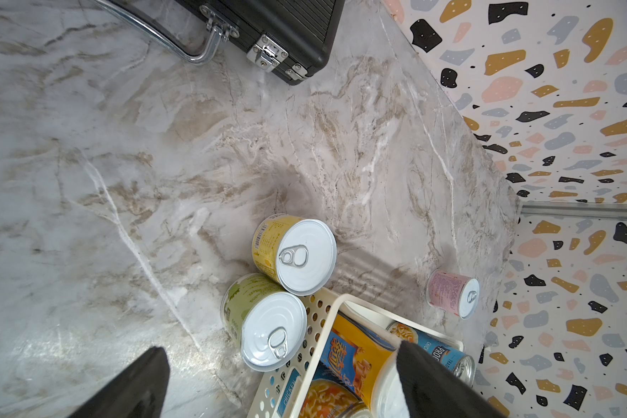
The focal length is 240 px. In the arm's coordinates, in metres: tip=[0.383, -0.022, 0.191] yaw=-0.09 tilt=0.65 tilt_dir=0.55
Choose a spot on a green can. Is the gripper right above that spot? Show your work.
Green can: pixel (262, 311)
Spot straight below the gripper: (193, 258)
Error right in the image ≈ 0.049 m
Error up in the image ≈ -0.042 m
Image right, in the arm's axes = (cos(yaw), sin(yaw)) = (cos(-0.09), sin(-0.09)) = (0.996, -0.090)
Image up, in the arm's axes = (-sin(yaw), cos(yaw)) = (0.090, 0.996)
Move = error right × image right + error up × image up = 0.049 × (0.996, -0.090) + (-0.042) × (0.090, 0.996) = (0.045, -0.046) m
Target = tip + move = (0.383, -0.022) + (0.045, -0.046) = (0.428, -0.068) m
Distance to move = √(0.045² + (-0.046)²) = 0.064 m
Lined up (within 0.02 m)? 0.064 ≥ 0.02, so no
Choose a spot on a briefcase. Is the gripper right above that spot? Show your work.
Briefcase: pixel (283, 33)
Spot straight below the gripper: (193, 258)
Error right in the image ≈ 0.068 m
Error up in the image ≈ 0.190 m
Image right, in the arm's axes = (cos(yaw), sin(yaw)) = (cos(-0.09), sin(-0.09)) = (0.996, -0.090)
Image up, in the arm's axes = (-sin(yaw), cos(yaw)) = (0.090, 0.996)
Move = error right × image right + error up × image up = 0.068 × (0.996, -0.090) + 0.190 × (0.090, 0.996) = (0.085, 0.183) m
Target = tip + move = (0.383, -0.022) + (0.085, 0.183) = (0.468, 0.161) m
Distance to move = √(0.085² + 0.183²) = 0.202 m
Lined up (within 0.02 m)? 0.202 ≥ 0.02, so no
